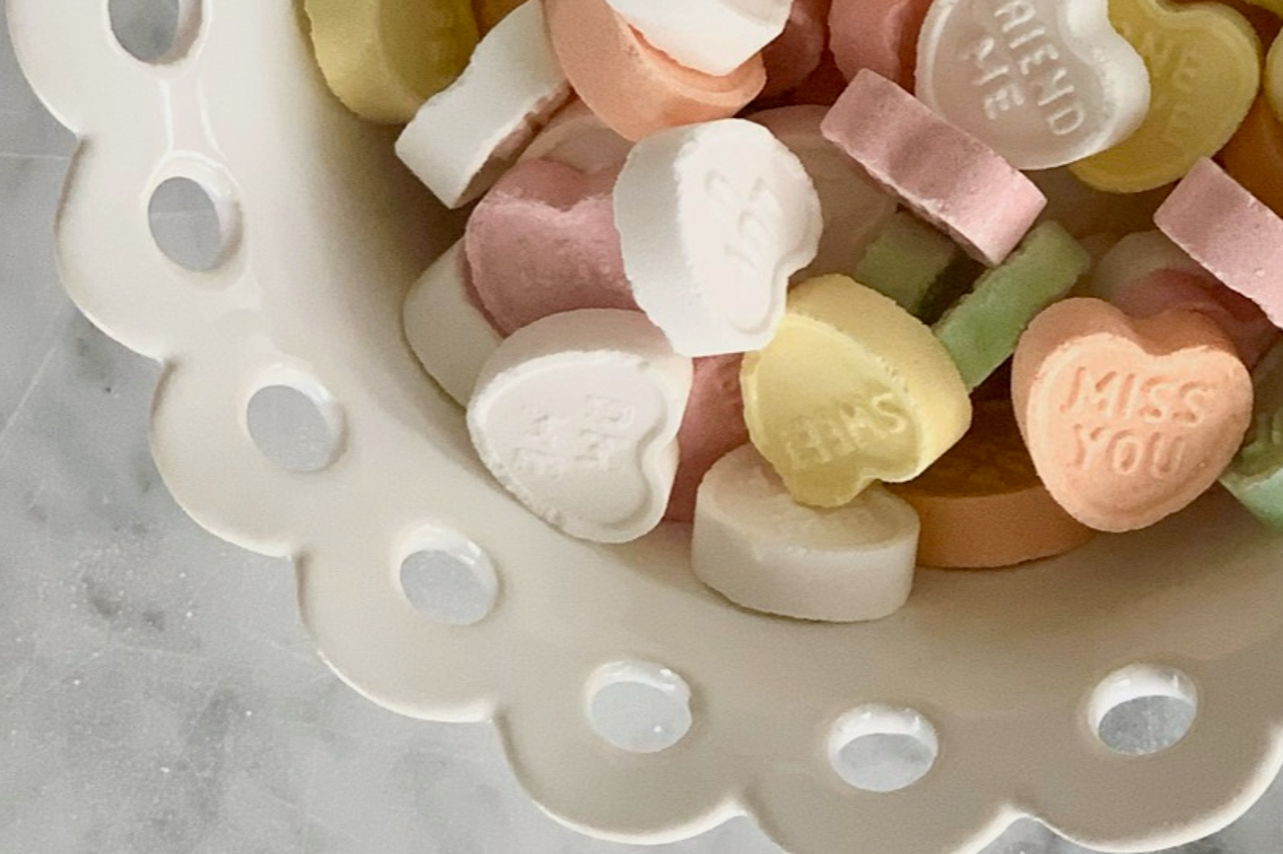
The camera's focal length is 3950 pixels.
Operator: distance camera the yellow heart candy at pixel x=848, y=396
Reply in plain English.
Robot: Close to 27.5 centimeters.
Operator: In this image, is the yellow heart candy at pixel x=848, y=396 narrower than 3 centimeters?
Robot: Yes
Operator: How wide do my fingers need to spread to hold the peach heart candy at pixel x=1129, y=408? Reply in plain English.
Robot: Roughly 1.6 centimeters.
